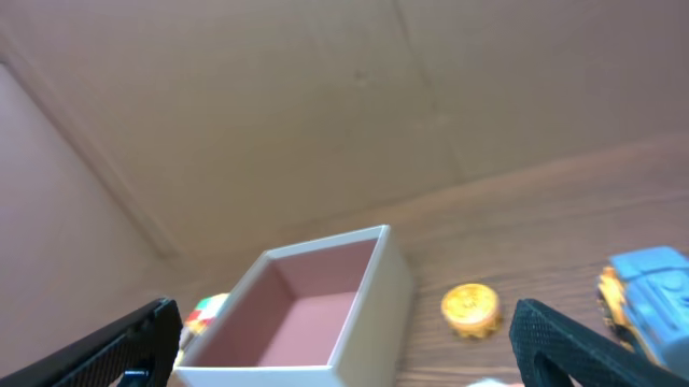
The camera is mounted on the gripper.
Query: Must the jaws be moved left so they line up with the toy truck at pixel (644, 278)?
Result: No
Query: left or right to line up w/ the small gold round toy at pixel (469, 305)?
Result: Right
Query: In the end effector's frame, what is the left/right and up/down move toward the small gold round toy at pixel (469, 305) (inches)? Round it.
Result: Right by 5 inches, then down by 7 inches
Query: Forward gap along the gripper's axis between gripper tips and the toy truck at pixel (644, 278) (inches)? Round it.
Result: 5 inches
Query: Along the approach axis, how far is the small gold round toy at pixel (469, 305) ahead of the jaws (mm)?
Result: 190 millimetres
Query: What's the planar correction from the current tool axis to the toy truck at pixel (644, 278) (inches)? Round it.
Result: Right by 8 inches, then down by 3 inches
